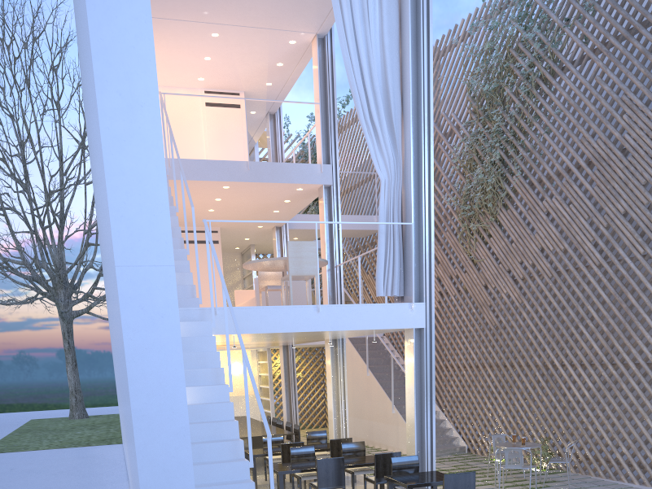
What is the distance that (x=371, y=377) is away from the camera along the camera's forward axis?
7.81 metres

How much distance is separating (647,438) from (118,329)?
3.98m

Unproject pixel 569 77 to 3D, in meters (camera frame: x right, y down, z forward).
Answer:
(1.94, -1.23, 6.29)

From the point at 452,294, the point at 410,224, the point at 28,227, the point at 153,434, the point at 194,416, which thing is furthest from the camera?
the point at 28,227

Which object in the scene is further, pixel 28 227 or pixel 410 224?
pixel 28 227

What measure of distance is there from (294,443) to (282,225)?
3.62 m

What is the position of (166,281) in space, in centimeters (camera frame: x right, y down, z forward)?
(-53, 12, 238)

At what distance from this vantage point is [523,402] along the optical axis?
245 inches

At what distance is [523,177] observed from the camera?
6660 mm

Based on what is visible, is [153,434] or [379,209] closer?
[153,434]

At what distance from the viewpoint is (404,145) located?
495 cm

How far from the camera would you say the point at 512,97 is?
683 centimetres

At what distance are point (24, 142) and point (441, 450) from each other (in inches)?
411

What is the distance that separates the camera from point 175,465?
2.27 m

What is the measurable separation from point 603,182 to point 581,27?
1192 millimetres

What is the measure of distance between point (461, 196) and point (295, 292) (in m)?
2.26

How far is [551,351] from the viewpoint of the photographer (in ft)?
19.6

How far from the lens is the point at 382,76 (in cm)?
502

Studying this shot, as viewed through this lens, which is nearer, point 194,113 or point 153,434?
point 153,434

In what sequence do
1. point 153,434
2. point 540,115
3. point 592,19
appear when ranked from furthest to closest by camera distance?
point 540,115 → point 592,19 → point 153,434

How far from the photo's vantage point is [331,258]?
21.7 feet

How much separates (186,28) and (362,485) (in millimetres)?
4008

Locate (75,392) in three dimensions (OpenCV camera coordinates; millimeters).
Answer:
(-5530, 3043, 14720)
